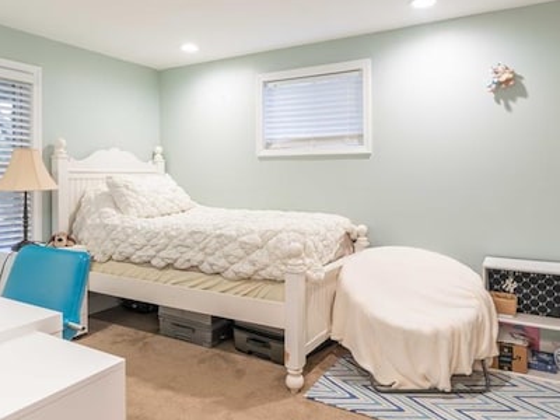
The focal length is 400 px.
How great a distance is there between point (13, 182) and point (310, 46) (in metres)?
2.54

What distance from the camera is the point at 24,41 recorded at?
3.18m

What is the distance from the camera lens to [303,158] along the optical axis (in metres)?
3.54

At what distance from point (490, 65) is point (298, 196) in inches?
71.1

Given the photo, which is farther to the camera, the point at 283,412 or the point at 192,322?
the point at 192,322

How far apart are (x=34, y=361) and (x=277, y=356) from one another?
5.76 ft

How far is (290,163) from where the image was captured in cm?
360

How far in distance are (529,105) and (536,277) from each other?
1.15m

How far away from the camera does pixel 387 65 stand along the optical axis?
3.11 meters

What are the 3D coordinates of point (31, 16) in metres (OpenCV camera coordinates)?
(-1.80, -1.42, 2.88)

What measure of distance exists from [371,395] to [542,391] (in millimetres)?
976

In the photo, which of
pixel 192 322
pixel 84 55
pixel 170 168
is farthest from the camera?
pixel 170 168

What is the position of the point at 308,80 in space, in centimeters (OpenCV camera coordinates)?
(26, -116, 349)

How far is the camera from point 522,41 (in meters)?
2.62

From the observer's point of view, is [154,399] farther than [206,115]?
No

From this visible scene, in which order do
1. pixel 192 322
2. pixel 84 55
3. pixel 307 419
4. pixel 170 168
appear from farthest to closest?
pixel 170 168, pixel 84 55, pixel 192 322, pixel 307 419

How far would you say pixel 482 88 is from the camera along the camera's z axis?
2776 millimetres

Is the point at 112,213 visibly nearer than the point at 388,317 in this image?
No

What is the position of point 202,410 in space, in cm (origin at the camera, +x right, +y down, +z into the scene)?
(-40, 103, 218)

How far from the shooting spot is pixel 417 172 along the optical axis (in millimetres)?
3051

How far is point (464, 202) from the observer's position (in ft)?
9.51

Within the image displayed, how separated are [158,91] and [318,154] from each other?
6.78 ft

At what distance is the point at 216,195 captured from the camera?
4.05 meters
